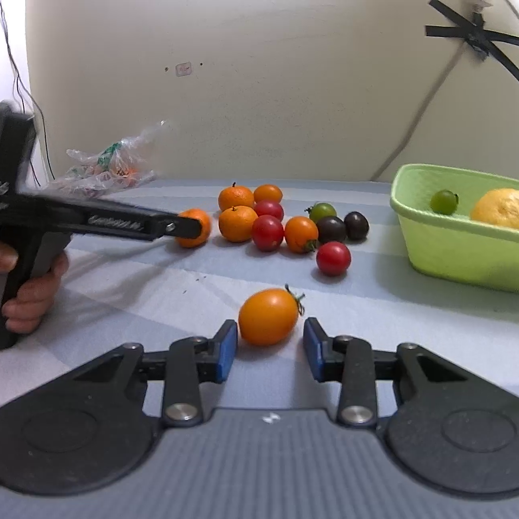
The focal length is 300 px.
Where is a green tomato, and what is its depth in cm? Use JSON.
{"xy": [443, 202], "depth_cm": 27.1}
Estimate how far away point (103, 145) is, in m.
0.57
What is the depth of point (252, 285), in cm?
21.6
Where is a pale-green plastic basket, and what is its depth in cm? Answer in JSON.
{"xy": [454, 247], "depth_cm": 16.9}
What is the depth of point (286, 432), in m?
0.05
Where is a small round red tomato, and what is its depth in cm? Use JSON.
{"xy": [268, 231], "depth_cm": 24.6}
